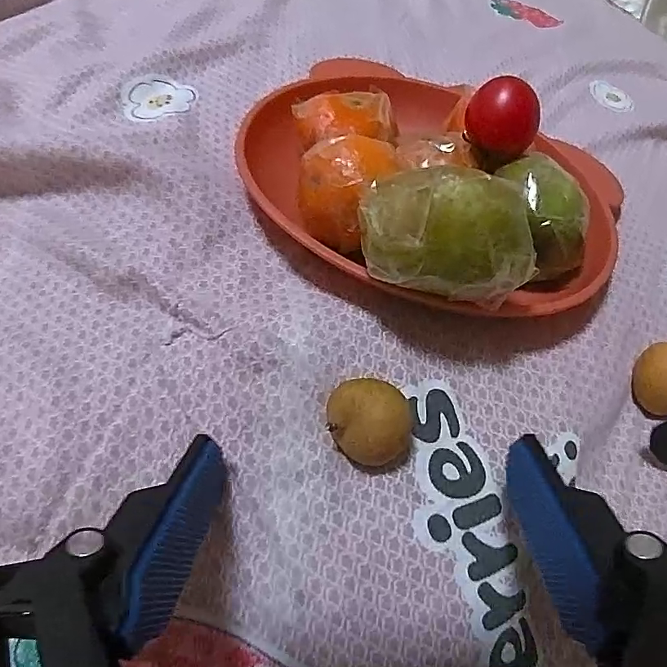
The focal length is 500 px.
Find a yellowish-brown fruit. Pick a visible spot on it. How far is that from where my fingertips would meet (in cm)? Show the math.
Where the fingertips would meet: pixel (360, 452), depth ≈ 13.1 cm
Yellowish-brown fruit: pixel (370, 420), depth ≈ 13.0 cm
Ahead = object depth - fingertip depth = 13.0 - 13.1 = -0.1 cm
Right of the fingertips ≈ 0.3 cm
Down from the fingertips ≈ -0.9 cm
Distance = sqrt(ahead^2 + right^2 + down^2) = sqrt((-0.1)^2 + 0.3^2 + (-0.9)^2) = 1.0 cm
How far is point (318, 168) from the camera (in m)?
0.159
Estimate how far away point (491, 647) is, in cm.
11.2
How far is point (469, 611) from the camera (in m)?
0.117
